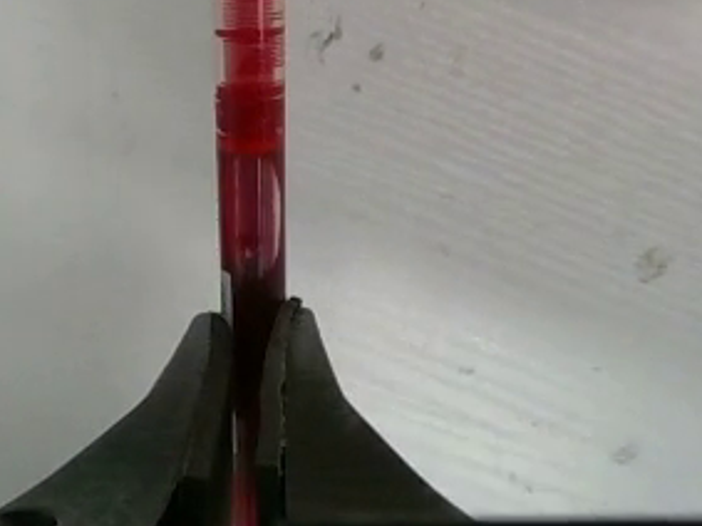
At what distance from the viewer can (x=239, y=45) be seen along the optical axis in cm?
12.8

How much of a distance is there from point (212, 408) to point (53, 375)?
0.150 meters

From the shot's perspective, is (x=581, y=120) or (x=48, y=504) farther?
(x=581, y=120)

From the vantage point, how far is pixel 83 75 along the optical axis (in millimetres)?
221

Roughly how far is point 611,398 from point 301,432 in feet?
0.507

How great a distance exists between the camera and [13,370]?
241 millimetres

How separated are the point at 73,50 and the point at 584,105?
0.116m

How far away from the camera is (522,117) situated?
0.219 metres

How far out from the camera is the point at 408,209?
226 millimetres

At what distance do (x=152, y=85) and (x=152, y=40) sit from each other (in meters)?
0.010

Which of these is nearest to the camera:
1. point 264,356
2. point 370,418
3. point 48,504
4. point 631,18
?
point 48,504

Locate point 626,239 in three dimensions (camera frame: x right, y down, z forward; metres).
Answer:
(0.062, -0.006, 0.225)

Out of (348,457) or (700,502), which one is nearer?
(348,457)

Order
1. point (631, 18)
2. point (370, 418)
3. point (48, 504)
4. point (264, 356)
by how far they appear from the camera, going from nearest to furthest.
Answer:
1. point (48, 504)
2. point (264, 356)
3. point (631, 18)
4. point (370, 418)

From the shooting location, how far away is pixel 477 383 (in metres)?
0.236

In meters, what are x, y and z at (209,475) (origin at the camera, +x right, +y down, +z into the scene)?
(-0.013, 0.019, 0.089)

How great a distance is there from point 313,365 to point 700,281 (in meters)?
0.138

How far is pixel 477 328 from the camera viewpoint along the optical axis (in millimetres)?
232

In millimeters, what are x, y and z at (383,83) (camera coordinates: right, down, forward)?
(7, -40, 219)

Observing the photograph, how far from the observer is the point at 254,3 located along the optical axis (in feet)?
0.413

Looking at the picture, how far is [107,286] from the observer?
0.768 feet

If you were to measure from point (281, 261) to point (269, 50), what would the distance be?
0.030 metres

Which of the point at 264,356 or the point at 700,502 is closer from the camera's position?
the point at 264,356
